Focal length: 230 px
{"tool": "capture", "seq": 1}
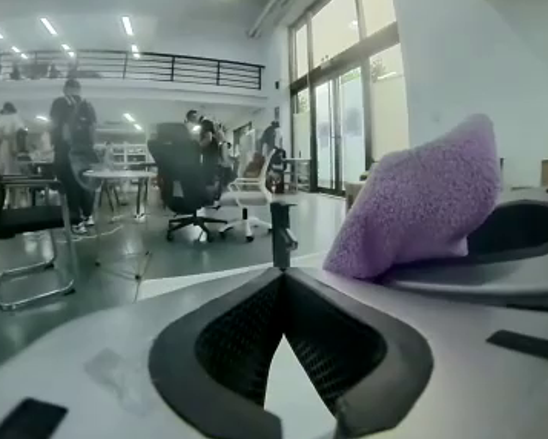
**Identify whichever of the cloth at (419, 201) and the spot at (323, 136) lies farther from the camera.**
the spot at (323, 136)

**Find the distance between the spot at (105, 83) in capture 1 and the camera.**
3.85m

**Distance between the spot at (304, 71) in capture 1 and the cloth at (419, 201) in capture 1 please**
5.27m

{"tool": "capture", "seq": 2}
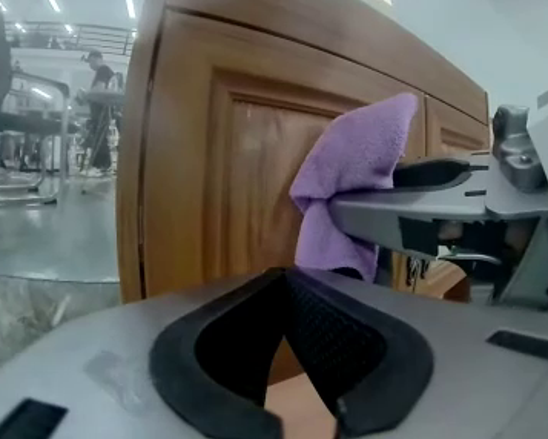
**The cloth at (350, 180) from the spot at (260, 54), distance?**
0.10m

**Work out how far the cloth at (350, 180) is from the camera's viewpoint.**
0.14m

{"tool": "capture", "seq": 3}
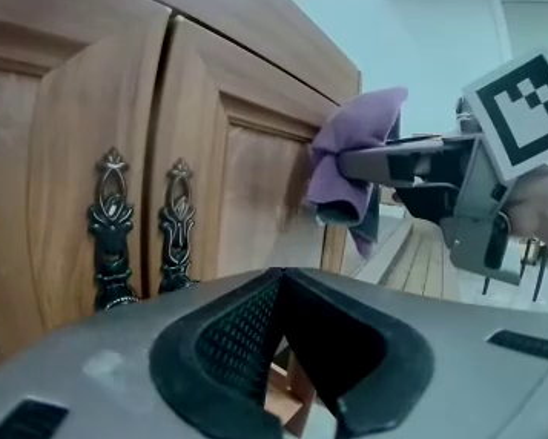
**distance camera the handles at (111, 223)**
0.10m

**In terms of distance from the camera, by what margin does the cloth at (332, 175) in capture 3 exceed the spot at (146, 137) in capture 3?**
0.11m

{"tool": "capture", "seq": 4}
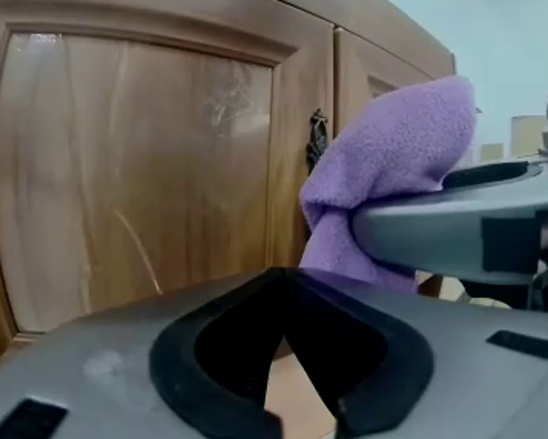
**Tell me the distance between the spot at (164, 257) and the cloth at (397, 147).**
0.14m

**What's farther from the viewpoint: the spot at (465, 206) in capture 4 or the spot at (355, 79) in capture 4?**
the spot at (355, 79) in capture 4

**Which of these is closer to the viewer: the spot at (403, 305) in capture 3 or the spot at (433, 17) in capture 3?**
the spot at (403, 305) in capture 3

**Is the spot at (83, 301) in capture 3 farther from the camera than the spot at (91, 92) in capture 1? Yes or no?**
no

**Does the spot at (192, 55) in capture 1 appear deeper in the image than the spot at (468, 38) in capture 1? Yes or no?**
yes

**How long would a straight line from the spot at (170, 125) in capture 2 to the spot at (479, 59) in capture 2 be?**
2.89m

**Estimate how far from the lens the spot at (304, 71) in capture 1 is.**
4.27m

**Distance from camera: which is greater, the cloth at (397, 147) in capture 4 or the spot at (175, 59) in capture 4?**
the spot at (175, 59) in capture 4

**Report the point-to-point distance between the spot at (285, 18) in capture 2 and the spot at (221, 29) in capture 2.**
0.05m

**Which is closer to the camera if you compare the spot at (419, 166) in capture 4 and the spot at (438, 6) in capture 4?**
the spot at (419, 166) in capture 4

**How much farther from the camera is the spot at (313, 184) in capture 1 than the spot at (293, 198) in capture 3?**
4.46m

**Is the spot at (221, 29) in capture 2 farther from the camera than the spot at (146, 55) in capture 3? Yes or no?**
yes

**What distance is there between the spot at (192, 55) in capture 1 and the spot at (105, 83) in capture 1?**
2.15m

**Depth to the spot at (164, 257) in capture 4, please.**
0.14m

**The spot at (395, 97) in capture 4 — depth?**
0.09m

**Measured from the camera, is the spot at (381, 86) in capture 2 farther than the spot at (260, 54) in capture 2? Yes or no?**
yes

